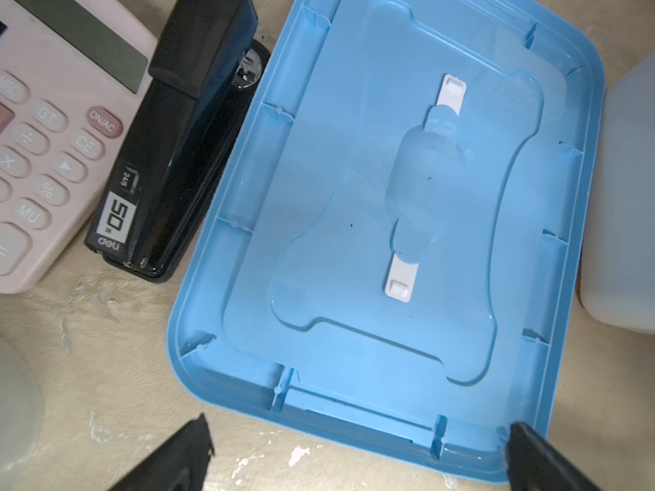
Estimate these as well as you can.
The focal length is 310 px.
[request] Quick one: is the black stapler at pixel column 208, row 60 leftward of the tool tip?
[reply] Yes.
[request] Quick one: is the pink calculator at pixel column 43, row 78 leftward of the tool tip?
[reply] Yes.
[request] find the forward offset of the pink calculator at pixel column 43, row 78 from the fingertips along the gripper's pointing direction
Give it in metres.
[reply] Looks like 0.120 m.
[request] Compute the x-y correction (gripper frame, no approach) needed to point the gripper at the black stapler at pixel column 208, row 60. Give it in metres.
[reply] The alignment correction needed for the black stapler at pixel column 208, row 60 in the gripper's own frame is 0.069 m to the left and 0.104 m up.
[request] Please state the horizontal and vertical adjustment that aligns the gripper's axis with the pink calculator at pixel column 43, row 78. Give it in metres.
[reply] The gripper should go 0.158 m to the left and 0.097 m up.
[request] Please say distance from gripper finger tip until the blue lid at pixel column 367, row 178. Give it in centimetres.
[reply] Approximately 15.8 cm.
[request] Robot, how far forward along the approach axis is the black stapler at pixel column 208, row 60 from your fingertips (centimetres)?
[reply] About 11.1 cm, forward only.
